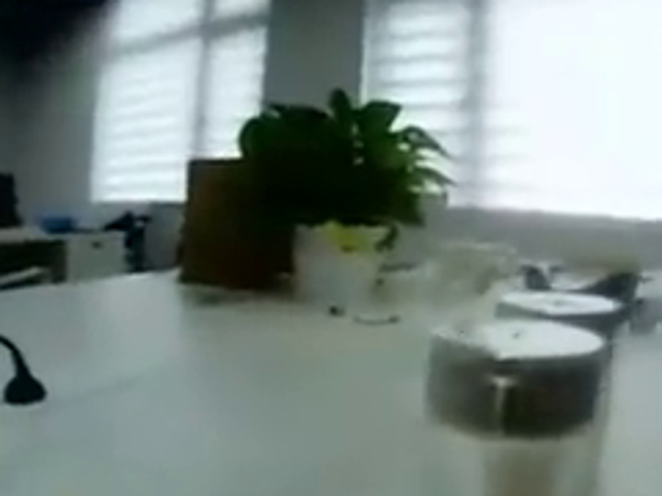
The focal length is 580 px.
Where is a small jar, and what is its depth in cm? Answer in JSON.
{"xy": [517, 387], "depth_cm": 15.7}
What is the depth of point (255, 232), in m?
1.015
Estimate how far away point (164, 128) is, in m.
3.519
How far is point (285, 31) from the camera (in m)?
3.001
